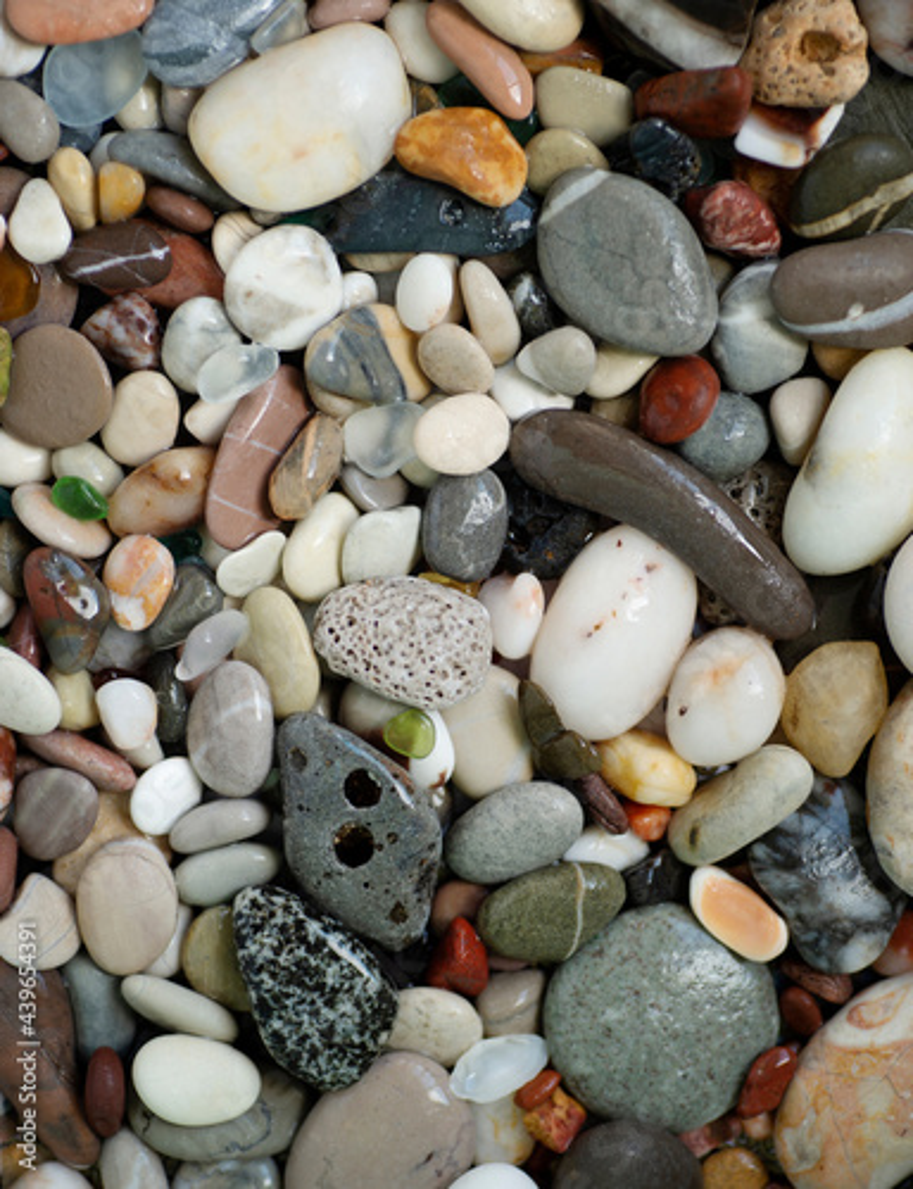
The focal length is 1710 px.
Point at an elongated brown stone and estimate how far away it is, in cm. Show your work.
Location: (664, 512)
Opposite edges: (526, 417), (814, 614)
Size in pixels = sqrt((814 - 526)^2 + (614 - 417)^2) = 349 px
Physical size ≈ 6.3 cm
Depth = focal length * physical size / size in pixels = 1710 * 6.3 / 349 = 30.9 cm
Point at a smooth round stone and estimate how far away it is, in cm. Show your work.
Location: (674, 1030)
Opposite edges: (545, 1016), (778, 1023)
Size in pixels = sqrt((778 - 545)^2 + (1023 - 1016)^2) = 233 px
Physical size ≈ 4.3 cm
Depth = focal length * physical size / size in pixels = 1710 * 4.3 / 233 = 31.6 cm
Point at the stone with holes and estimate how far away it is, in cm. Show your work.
Location: (357, 831)
Opposite edges: (298, 714), (412, 940)
Size in pixels = sqrt((412 - 298)^2 + (940 - 714)^2) = 253 px
Physical size ≈ 4.5 cm
Depth = focal length * physical size / size in pixels = 1710 * 4.5 / 253 = 30.4 cm
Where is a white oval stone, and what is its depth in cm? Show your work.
Location: (303, 117)
Opposite edges: (208, 165), (403, 70)
Size in pixels = sqrt((403 - 208)^2 + (165 - 70)^2) = 217 px
Physical size ≈ 3.8 cm
Depth = focal length * physical size / size in pixels = 1710 * 3.8 / 217 = 29.9 cm
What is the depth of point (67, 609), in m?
0.300
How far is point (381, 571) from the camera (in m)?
0.310
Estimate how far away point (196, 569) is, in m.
0.310
